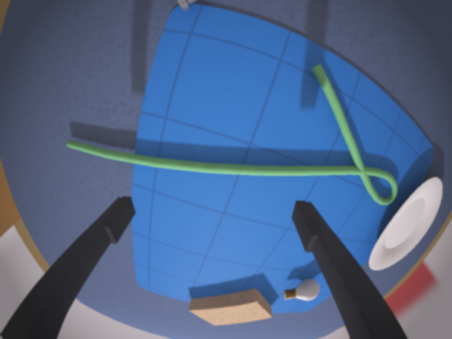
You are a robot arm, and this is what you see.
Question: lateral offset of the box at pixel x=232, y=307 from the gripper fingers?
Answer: 0.7 inches right

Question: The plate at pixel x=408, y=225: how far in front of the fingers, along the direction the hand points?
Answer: ~0.8 inches

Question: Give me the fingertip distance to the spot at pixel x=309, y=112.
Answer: ~3.5 inches

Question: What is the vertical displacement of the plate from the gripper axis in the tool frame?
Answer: 2.6 inches down

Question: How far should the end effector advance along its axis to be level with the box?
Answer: ~0.2 inches

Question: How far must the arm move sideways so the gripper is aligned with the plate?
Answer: 10.2 inches right

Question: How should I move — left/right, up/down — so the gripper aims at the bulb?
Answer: 3.9 inches right; 5.2 inches down

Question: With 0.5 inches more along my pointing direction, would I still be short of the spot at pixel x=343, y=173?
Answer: Yes

